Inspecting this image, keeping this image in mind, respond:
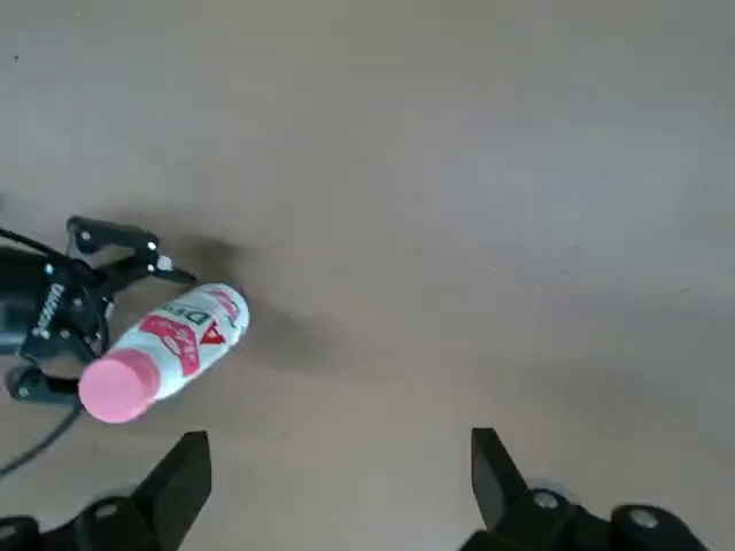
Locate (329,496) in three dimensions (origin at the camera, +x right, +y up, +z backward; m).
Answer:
(-0.044, -0.238, -0.481)

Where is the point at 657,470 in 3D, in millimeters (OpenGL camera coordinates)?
(314, -210, -480)

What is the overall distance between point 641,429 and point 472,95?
15.48 inches

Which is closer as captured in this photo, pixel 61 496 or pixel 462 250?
pixel 462 250

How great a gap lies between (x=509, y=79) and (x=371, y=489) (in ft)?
1.456

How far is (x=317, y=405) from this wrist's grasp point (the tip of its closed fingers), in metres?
0.324

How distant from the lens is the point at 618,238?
0.445 meters

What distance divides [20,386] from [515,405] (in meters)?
0.437

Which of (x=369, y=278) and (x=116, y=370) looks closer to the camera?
(x=116, y=370)

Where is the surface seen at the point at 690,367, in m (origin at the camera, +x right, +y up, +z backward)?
(0.339, -0.095, -0.465)

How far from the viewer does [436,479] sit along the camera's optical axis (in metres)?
0.479

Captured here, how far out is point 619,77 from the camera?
1.392 ft

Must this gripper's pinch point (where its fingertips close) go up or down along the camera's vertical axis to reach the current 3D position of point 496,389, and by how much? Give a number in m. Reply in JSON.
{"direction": "down", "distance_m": 0.063}

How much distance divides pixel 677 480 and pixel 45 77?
769 millimetres

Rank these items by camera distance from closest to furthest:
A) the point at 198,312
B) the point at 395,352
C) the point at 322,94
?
the point at 198,312 < the point at 322,94 < the point at 395,352

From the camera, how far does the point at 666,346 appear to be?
0.461 meters

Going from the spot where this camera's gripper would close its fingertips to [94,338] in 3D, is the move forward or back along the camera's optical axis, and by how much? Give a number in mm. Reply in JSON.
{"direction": "forward", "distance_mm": 184}

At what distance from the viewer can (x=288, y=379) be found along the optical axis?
1.517 feet

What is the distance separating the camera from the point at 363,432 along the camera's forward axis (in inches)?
18.54

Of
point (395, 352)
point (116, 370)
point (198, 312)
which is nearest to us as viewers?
point (116, 370)

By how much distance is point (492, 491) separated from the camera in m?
0.112

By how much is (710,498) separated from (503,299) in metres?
0.326

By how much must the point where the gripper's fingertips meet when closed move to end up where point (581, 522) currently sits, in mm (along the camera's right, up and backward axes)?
(54, 2, 61)

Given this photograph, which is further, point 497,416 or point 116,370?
point 497,416

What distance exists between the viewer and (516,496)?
0.102 meters

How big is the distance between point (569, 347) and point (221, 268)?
36.6cm

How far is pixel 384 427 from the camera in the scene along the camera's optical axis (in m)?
0.471
